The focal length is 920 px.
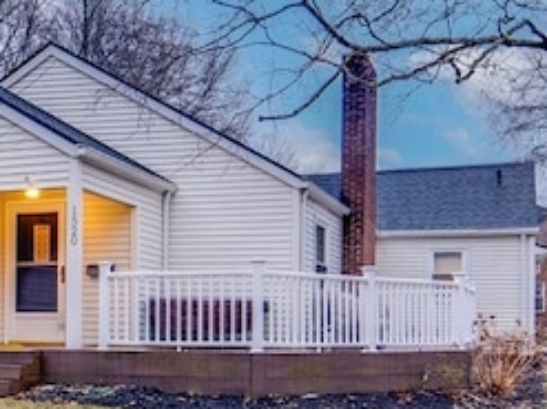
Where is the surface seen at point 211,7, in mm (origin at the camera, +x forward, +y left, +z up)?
(9463, 642, 2011)

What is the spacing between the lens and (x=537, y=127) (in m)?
32.8

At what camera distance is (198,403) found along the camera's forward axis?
10.7 m

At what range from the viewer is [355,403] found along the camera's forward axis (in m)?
11.2

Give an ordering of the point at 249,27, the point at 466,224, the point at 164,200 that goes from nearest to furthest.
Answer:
the point at 249,27, the point at 164,200, the point at 466,224

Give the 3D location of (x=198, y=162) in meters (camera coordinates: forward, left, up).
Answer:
(15.92, 1.31, 0.72)

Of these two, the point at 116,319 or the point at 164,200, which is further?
the point at 164,200

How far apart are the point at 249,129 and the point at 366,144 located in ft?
36.9

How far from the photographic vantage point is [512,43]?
11.0 meters

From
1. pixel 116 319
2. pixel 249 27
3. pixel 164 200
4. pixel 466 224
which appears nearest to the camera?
pixel 249 27

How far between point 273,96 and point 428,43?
2093 millimetres

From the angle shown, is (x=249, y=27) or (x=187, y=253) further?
(x=187, y=253)

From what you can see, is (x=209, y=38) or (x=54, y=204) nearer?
(x=209, y=38)

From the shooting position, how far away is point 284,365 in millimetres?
11218

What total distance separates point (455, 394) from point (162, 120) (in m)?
6.81

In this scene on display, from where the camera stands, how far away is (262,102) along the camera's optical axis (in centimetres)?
983

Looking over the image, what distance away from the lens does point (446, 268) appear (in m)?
26.9

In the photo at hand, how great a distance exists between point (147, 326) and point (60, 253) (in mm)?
3170

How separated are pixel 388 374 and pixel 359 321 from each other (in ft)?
2.49

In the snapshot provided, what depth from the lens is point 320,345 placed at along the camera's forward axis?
38.8 feet

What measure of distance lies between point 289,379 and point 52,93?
315 inches

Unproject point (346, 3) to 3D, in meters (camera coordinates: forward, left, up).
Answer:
(10.24, -0.76, 2.17)

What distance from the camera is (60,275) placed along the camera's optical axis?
563 inches
